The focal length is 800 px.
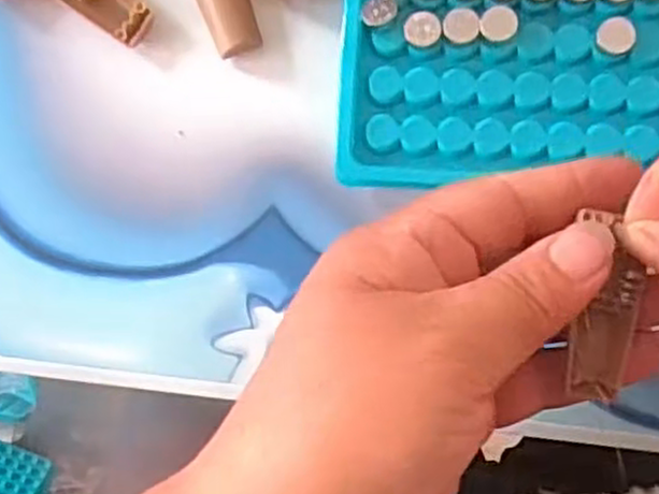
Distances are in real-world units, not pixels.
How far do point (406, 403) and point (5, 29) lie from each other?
210 millimetres

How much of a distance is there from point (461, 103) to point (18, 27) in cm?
16.1

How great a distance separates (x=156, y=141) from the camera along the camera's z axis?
0.933 ft

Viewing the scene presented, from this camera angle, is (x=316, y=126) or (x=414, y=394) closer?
(x=414, y=394)

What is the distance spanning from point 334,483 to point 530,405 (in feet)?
0.272

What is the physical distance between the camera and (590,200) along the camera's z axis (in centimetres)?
22.6

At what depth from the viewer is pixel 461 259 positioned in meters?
0.214

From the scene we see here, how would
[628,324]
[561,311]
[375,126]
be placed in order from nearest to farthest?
[561,311]
[628,324]
[375,126]

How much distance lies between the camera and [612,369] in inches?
8.78

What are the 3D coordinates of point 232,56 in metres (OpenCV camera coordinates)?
(-0.034, -0.067, 0.284)

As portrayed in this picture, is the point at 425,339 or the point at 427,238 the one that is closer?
the point at 425,339

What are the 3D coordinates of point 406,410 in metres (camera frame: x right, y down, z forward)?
(0.017, 0.036, 0.176)

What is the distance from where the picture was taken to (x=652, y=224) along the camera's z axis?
20.8 centimetres

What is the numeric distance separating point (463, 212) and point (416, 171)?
0.057 metres

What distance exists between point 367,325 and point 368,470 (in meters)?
0.033

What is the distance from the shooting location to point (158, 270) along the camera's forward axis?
280mm

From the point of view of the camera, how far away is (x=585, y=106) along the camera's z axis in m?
0.268

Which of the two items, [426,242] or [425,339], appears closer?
[425,339]

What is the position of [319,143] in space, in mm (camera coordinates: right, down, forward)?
(-4, -36, 282)

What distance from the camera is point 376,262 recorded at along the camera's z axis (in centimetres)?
20.1

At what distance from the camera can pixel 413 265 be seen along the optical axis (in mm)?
204

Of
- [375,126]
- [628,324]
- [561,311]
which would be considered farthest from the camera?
[375,126]

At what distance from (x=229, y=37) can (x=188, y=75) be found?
0.066 feet
